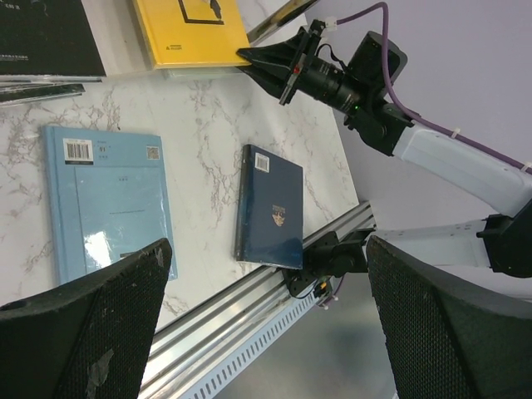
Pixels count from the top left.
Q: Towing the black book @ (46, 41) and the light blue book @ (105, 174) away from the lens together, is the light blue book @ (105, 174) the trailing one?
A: no
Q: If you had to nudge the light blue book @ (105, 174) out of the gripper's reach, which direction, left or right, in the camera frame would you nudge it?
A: left
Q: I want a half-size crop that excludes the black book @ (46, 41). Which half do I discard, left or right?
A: left
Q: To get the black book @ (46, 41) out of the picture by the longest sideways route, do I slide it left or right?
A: right
